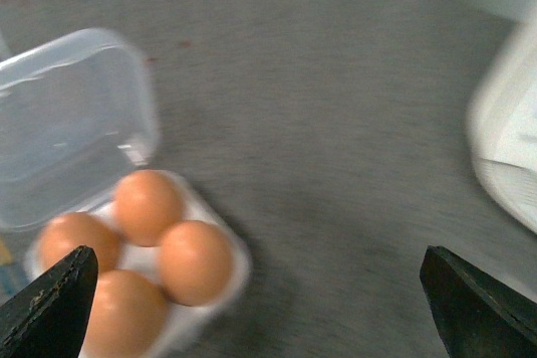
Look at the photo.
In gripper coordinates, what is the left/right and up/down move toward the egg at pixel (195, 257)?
Left 0.8 inches, down 2.5 inches
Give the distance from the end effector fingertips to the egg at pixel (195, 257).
Around 3.8 inches
